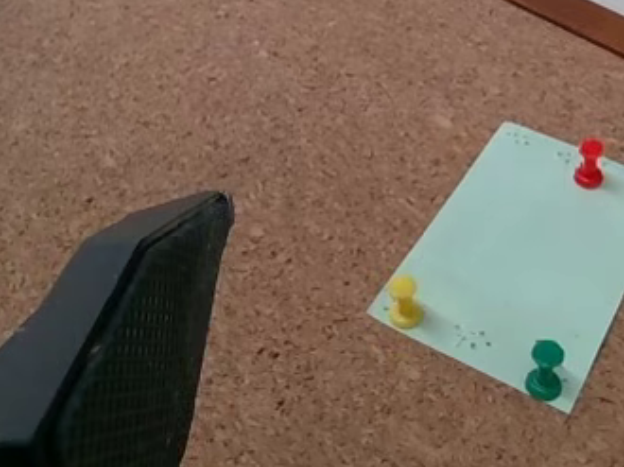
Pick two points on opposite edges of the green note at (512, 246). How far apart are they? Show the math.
Real span ≈ 5.0 cm
Opposite edges: (440, 211), (621, 300)
Span in pixels = √((621 - 440)² + (300 - 211)²) = 202 px
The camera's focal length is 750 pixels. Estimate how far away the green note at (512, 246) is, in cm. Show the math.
Distance = focal length × real span / span in pixels = 750 × 5.0 / 202 = 18.6 cm
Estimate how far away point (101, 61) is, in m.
0.24
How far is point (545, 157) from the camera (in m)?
0.21
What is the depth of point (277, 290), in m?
0.18
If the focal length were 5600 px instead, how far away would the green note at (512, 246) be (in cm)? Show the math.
Distance = focal length × real span / span in pixels = 5600 × 5.0 / 202 = 138.6 cm
